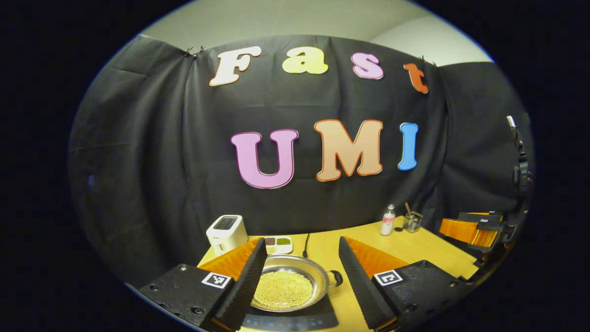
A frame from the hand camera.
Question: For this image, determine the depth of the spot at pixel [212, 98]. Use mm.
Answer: 708 millimetres

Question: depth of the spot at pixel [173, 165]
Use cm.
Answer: 65.8 centimetres

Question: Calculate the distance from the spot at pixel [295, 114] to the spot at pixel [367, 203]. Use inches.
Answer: 25.1 inches

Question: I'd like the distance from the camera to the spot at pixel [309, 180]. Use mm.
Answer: 741 millimetres

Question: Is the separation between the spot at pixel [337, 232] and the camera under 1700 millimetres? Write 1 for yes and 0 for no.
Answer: 1

